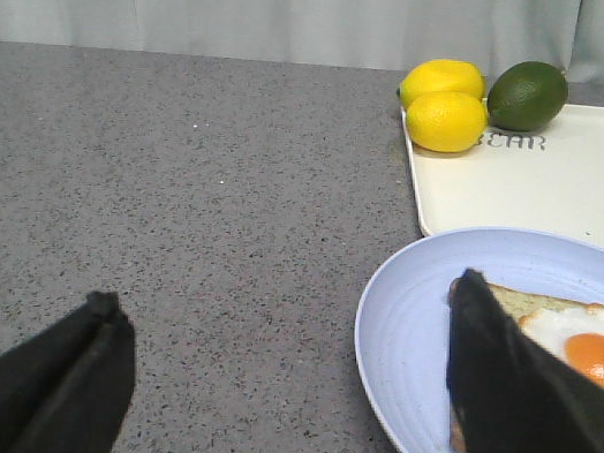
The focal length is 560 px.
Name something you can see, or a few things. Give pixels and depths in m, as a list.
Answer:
- sandwich (580, 359): 0.303 m

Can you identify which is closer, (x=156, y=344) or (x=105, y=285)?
(x=156, y=344)

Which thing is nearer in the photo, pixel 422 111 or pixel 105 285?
pixel 105 285

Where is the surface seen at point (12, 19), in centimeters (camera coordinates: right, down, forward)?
(-34.9, -25.0, 68.2)

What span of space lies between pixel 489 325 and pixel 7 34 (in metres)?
0.757

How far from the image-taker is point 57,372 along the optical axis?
8.0 cm

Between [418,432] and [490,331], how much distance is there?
0.720 feet

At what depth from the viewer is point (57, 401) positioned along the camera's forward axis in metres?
0.078

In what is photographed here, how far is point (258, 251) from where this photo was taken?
41.3cm

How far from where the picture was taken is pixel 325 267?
0.403m

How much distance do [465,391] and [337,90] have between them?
567mm

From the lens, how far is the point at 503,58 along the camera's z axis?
2.291ft

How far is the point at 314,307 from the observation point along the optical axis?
0.372 metres

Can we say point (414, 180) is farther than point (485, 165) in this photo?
No

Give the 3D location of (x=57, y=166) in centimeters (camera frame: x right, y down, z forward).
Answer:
(-21.0, -5.1, 48.7)

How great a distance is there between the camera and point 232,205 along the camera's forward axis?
45.6cm

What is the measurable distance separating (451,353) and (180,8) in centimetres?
64.1

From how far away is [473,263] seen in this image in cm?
39.4
